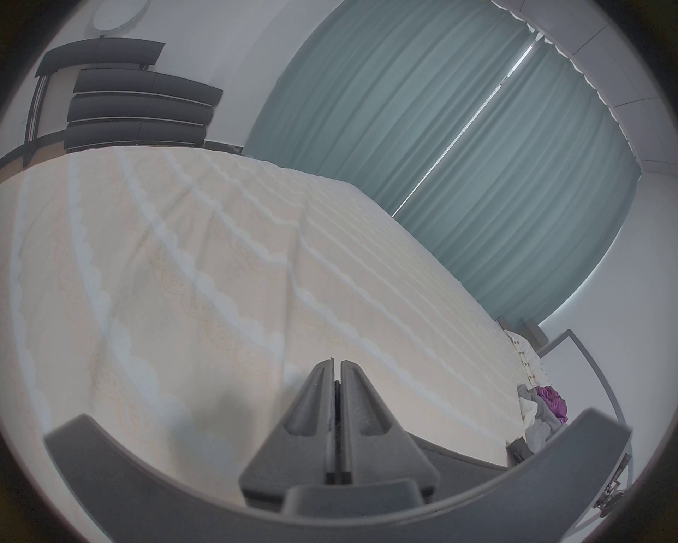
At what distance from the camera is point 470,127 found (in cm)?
88.2

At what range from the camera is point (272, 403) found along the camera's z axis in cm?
9.7

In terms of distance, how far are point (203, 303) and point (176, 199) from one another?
0.469ft

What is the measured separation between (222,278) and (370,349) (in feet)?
0.517

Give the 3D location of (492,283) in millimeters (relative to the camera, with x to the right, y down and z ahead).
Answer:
(1241, 86, 1208)

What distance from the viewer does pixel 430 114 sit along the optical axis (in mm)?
955

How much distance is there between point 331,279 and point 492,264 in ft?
5.005

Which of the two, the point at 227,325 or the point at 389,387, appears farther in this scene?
the point at 389,387

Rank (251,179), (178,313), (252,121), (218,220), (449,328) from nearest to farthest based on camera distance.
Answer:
(178,313), (218,220), (251,179), (449,328), (252,121)

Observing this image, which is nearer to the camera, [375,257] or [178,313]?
[178,313]

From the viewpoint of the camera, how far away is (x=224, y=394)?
0.279ft

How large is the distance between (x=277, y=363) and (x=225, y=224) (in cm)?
16.0

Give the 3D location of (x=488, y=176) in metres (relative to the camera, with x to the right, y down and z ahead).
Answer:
(1.055, -0.672, 0.965)

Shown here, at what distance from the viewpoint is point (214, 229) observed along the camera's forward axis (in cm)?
16.9

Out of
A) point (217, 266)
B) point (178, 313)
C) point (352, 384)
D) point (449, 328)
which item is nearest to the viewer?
point (352, 384)

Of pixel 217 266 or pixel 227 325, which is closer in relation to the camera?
pixel 227 325

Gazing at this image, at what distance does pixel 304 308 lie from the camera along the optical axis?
17.1 centimetres

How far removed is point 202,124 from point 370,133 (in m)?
1.446

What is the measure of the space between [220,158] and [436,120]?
1424mm

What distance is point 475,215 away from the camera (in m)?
1.100

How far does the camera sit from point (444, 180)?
43.35 inches

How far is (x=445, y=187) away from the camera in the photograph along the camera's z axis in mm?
1116

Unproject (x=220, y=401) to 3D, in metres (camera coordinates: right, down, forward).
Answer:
(-0.068, 0.074, 0.081)
